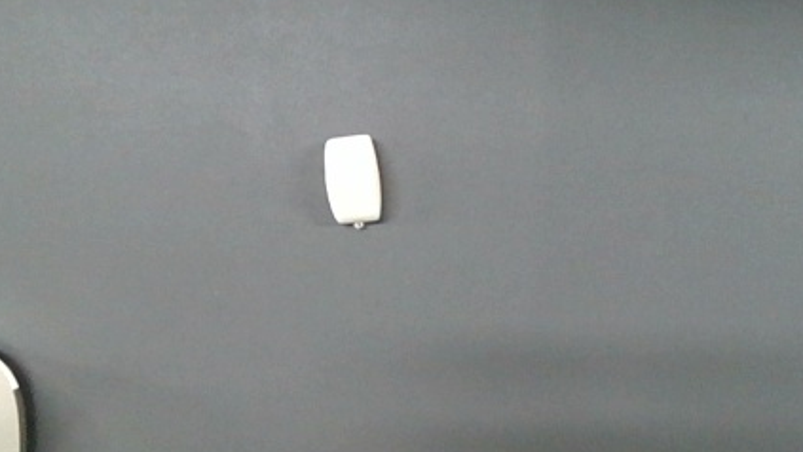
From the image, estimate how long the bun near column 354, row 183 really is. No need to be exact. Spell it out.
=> seven centimetres
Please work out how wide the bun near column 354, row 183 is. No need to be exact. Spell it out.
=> four centimetres
